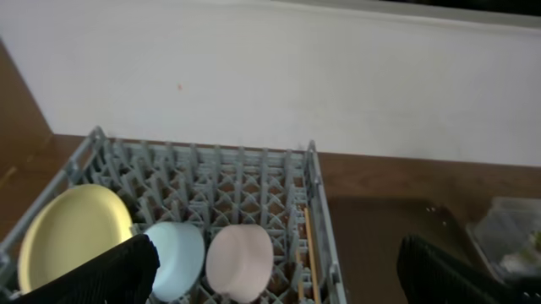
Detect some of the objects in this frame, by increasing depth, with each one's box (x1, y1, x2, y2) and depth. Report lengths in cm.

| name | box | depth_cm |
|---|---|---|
| pink cup | [205, 225, 274, 303] | 38.8 |
| light blue cup | [145, 222, 205, 301] | 39.3 |
| yellow plate | [19, 184, 132, 293] | 39.4 |
| clear plastic container | [467, 198, 541, 282] | 52.3 |
| gray plastic dish rack | [0, 127, 346, 304] | 58.6 |

